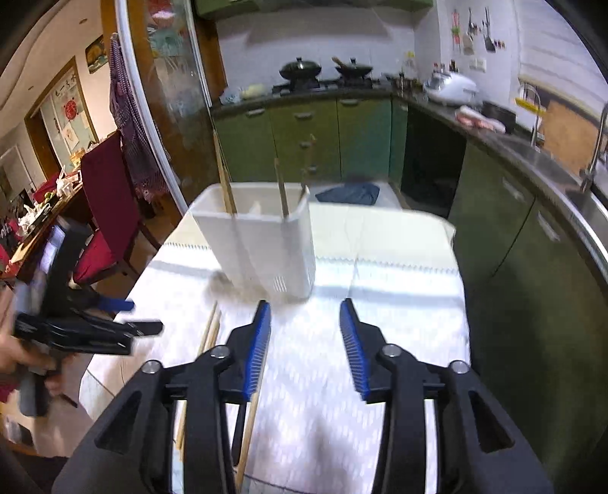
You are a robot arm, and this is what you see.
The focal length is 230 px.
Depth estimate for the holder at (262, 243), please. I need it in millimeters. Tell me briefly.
The camera is separated from the holder at (262, 243) by 260 millimeters.
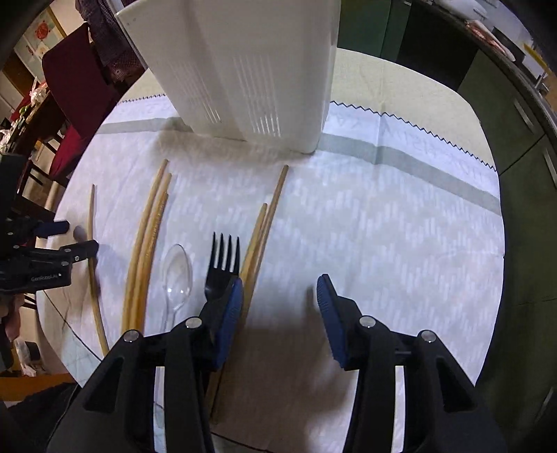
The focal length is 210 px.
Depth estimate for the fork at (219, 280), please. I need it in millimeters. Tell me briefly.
The camera is separated from the fork at (219, 280) by 155 millimeters.
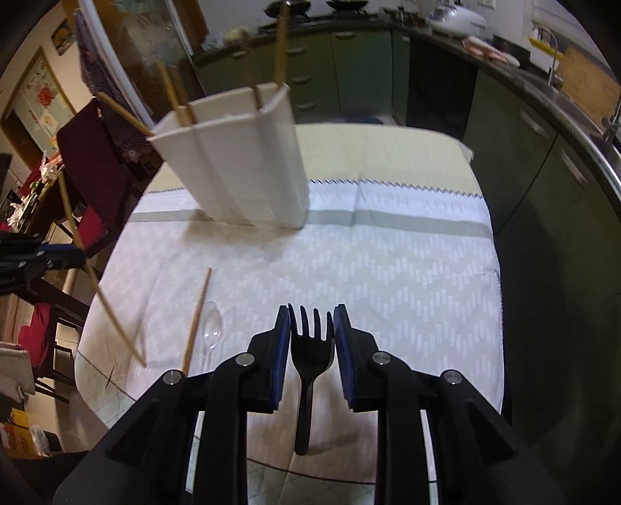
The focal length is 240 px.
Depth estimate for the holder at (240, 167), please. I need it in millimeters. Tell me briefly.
The camera is separated from the holder at (240, 167) by 200 millimeters.
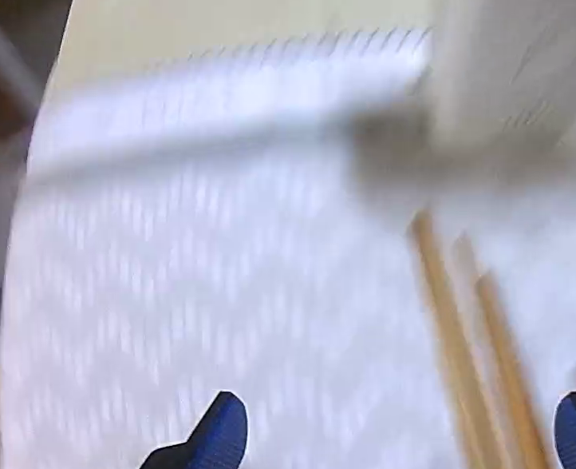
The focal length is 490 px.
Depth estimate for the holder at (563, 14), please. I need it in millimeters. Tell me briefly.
The camera is separated from the holder at (563, 14) by 141 millimeters.
